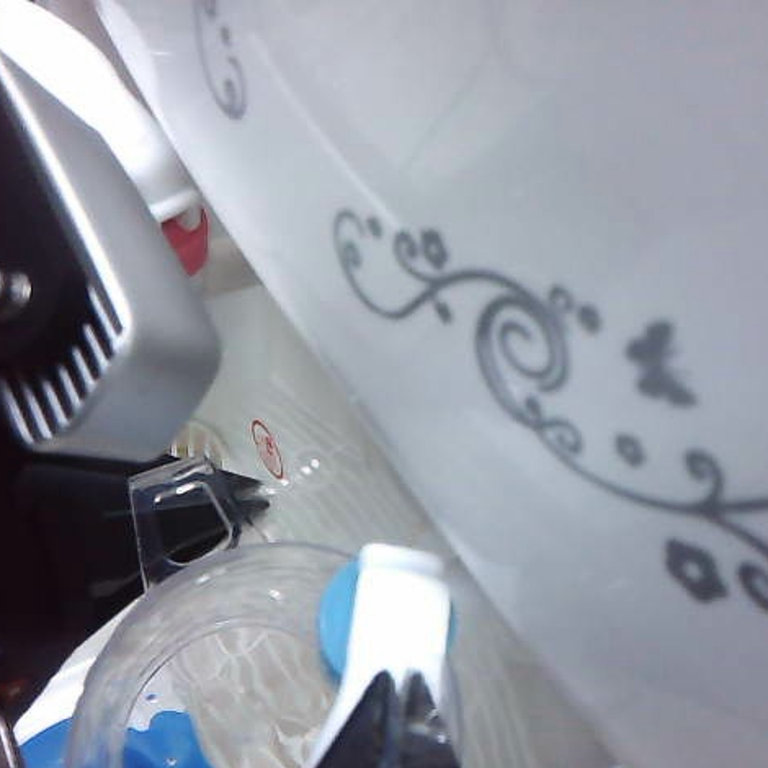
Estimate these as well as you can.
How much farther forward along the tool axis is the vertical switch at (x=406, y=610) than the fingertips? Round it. roughly 2 cm
